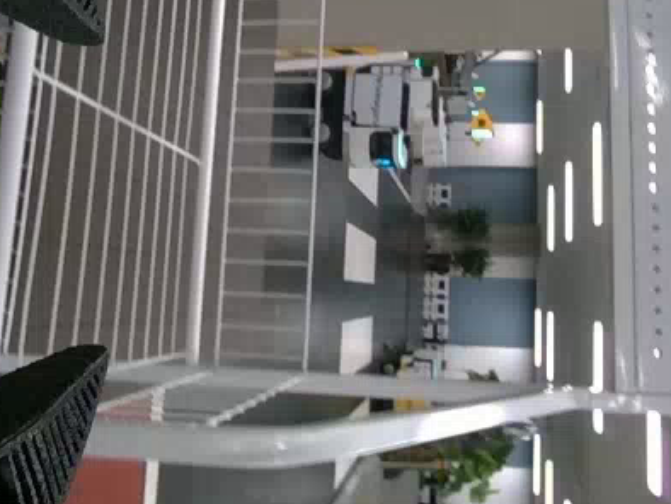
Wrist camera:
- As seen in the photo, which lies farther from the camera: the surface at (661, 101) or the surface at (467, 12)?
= surface at (467, 12)
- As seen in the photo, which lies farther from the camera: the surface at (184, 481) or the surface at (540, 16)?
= surface at (184, 481)
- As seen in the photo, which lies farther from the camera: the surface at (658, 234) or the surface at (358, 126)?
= surface at (358, 126)
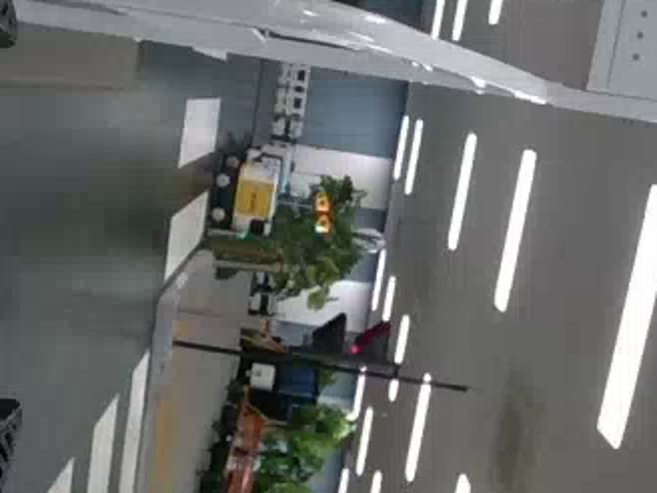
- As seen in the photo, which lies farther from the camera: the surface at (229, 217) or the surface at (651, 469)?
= surface at (229, 217)
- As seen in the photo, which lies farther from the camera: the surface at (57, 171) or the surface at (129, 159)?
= surface at (129, 159)
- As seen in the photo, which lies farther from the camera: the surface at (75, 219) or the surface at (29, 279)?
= surface at (75, 219)
